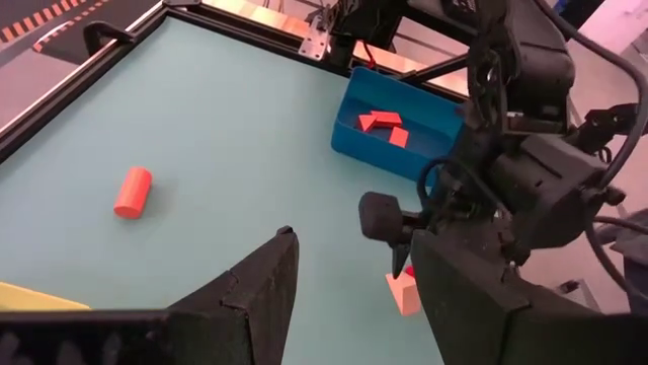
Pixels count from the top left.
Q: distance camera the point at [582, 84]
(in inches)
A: ~112.8 inches.
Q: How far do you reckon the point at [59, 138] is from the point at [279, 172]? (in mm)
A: ~305 millimeters.
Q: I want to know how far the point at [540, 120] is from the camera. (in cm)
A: ~26.3 centimeters.
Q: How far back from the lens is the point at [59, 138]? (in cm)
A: ~44.5 centimeters.
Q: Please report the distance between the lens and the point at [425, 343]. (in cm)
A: ~40.8 centimeters.
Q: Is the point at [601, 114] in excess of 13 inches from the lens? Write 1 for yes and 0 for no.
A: 1
